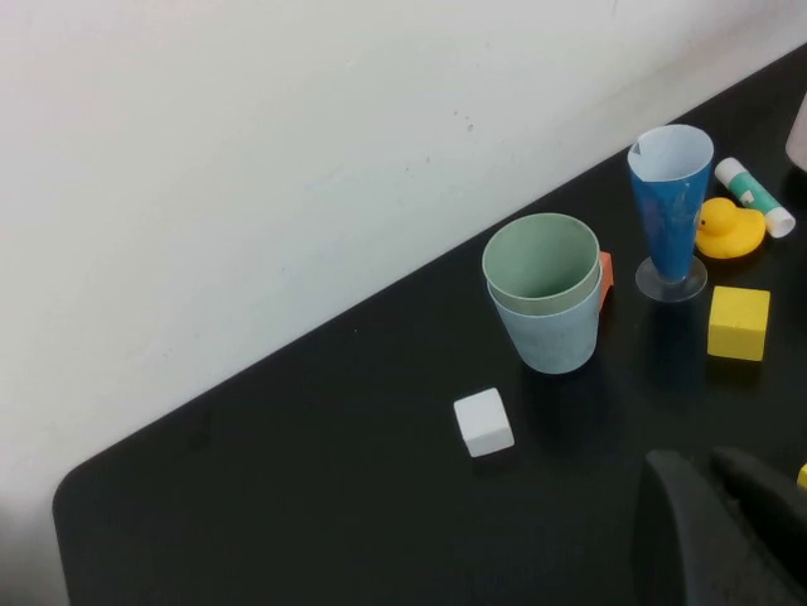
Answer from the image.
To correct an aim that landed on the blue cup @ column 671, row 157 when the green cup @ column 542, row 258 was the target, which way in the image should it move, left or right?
left

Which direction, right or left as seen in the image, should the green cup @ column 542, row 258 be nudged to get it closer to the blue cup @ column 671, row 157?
right

